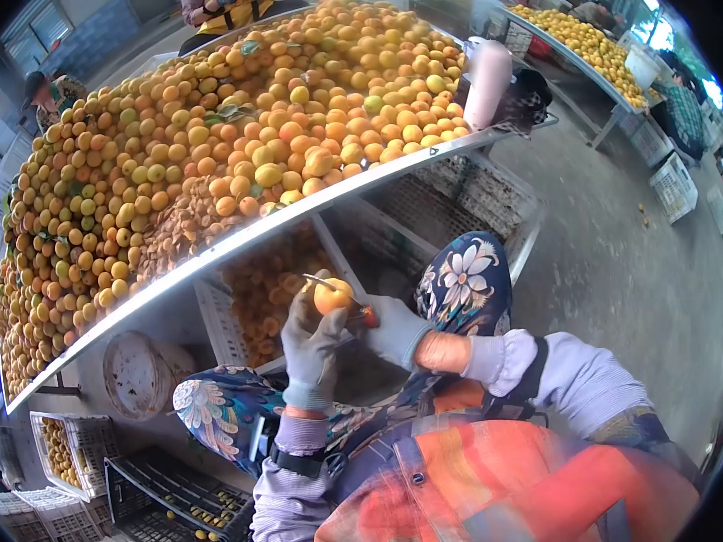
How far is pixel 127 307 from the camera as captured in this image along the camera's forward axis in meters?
0.385

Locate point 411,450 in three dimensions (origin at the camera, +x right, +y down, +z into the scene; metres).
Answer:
(0.051, 0.174, 0.226)

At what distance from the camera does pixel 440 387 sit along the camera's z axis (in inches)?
14.85

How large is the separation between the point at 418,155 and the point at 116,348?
960 mm

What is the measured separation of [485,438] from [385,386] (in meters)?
0.583

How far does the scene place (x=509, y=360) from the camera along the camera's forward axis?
256mm

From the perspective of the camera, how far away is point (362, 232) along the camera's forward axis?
86.5 centimetres

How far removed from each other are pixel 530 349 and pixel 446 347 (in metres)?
0.094

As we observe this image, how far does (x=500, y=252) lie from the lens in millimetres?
386

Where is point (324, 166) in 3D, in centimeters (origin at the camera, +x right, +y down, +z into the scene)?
(-6.0, -17.6, 44.0)

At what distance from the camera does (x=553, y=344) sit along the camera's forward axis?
24.4cm

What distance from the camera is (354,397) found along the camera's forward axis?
0.793 m

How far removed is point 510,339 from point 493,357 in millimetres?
31

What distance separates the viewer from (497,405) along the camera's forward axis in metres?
0.271

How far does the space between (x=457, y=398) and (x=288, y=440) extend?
0.807 ft

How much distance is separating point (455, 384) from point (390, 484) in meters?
0.214

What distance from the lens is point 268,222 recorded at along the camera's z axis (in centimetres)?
41.6

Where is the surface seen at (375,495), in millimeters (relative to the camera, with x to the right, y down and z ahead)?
(18, 218, 205)
